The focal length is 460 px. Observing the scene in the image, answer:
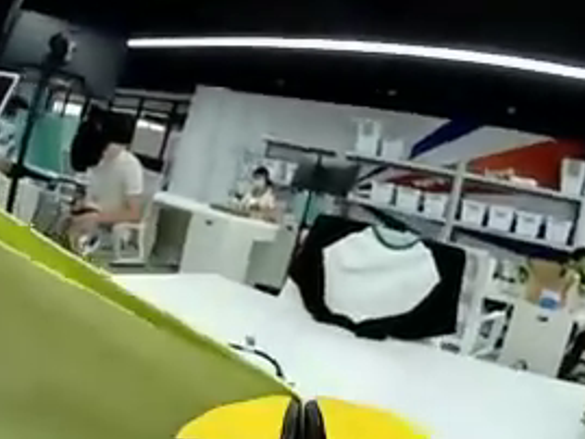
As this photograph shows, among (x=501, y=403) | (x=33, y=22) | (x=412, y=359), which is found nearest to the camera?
(x=501, y=403)

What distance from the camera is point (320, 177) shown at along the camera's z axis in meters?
4.127

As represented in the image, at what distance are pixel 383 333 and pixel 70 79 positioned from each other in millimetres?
1819

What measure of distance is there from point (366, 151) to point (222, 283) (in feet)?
13.851

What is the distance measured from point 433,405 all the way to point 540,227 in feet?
14.614

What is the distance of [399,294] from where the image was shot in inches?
44.56

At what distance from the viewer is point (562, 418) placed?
63.9 centimetres

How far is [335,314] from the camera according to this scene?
3.520ft

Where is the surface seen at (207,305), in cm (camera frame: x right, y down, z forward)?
(-17.9, 18.2, 95.0)

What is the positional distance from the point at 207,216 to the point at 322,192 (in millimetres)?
1057

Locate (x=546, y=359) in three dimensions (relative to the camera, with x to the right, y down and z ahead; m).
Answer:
(1.528, 0.875, 2.388)

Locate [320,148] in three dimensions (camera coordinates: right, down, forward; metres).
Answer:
(0.329, -0.825, 5.321)

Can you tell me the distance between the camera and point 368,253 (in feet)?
4.039

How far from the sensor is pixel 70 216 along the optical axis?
218.6 cm

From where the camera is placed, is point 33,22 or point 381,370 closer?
point 381,370

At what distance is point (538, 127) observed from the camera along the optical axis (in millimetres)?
4581

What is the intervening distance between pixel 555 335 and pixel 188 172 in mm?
4680

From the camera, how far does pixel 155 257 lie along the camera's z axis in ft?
13.500

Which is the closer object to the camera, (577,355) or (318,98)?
(577,355)

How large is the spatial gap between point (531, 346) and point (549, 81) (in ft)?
9.120

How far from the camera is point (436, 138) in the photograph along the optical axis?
16.469ft

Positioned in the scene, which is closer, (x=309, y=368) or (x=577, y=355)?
(x=309, y=368)

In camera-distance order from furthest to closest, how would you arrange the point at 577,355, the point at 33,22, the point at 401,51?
the point at 401,51
the point at 577,355
the point at 33,22
